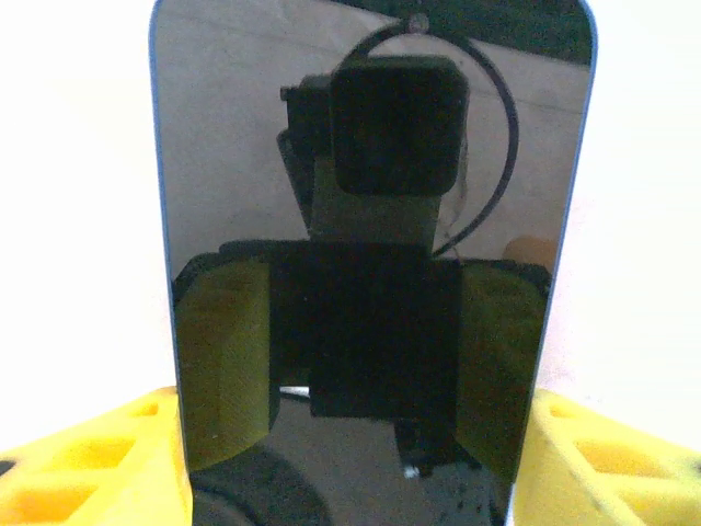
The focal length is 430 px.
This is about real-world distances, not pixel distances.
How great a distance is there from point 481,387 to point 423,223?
0.039m

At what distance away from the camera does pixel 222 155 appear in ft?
0.279

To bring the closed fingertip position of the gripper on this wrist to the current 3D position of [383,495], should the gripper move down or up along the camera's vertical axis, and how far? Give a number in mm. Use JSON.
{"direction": "down", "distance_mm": 25}

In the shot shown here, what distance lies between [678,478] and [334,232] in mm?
67

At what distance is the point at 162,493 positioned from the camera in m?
0.065

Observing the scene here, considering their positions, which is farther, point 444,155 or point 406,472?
point 406,472

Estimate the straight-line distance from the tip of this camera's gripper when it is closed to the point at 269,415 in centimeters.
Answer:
2.0

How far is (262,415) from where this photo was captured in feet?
0.314

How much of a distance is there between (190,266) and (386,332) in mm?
45

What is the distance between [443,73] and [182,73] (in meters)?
0.048

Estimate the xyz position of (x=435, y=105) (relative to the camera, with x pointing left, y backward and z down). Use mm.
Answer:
(-16, -79, -29)

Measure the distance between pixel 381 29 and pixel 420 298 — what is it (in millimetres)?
52

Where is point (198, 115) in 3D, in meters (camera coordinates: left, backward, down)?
(0.029, -0.083, -0.029)

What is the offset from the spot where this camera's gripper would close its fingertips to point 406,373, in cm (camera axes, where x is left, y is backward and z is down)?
(-1.2, -0.1, -0.9)

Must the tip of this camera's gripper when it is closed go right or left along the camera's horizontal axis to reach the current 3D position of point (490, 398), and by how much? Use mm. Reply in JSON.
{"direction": "right", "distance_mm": 30}

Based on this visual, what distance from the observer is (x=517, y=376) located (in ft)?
0.303

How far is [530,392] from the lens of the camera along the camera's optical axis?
0.092m

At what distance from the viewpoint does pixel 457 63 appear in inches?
3.00

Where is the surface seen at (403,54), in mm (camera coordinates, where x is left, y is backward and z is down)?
(-10, -76, -37)

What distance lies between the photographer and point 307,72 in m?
0.078

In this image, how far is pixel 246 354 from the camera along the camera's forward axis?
93 mm

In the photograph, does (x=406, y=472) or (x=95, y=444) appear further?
(x=406, y=472)

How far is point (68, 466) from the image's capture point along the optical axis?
0.066 metres

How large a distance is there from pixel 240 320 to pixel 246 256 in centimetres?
1.4

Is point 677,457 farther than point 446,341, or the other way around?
point 446,341
